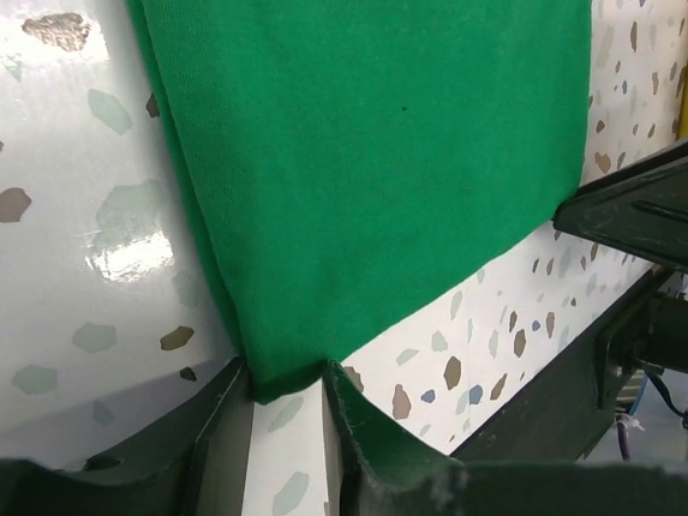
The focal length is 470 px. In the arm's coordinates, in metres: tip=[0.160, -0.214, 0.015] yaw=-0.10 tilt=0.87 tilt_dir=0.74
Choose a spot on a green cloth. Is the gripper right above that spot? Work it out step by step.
Green cloth: pixel (369, 148)
Where the gripper would land: (281, 365)
Error right in the image ≈ 0.038 m
Error up in the image ≈ 0.068 m
Image right, in the arm's axes = (cos(yaw), sin(yaw)) = (cos(-0.10), sin(-0.10)) = (0.995, -0.100)
Image up, in the arm's axes = (-sin(yaw), cos(yaw)) = (0.100, 0.995)
Move = error right × image right + error up × image up = 0.038 × (0.995, -0.100) + 0.068 × (0.100, 0.995) = (0.045, 0.064) m
New position = tip + move = (0.160, -0.214) + (0.045, 0.064) = (0.205, -0.150) m
Distance to move = √(0.045² + 0.064²) = 0.078 m
Lined up (within 0.02 m)? 0.078 ≥ 0.02, so no
